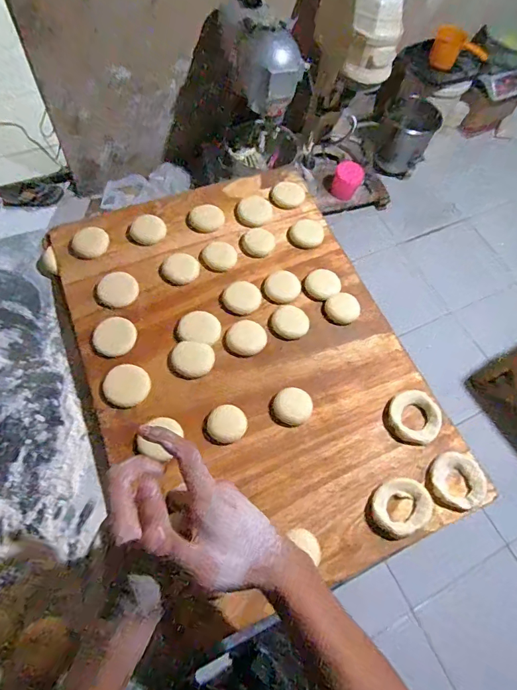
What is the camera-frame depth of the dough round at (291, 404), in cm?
54.5
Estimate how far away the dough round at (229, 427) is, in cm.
52.8
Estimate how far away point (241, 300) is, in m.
0.603
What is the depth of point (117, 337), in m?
0.562
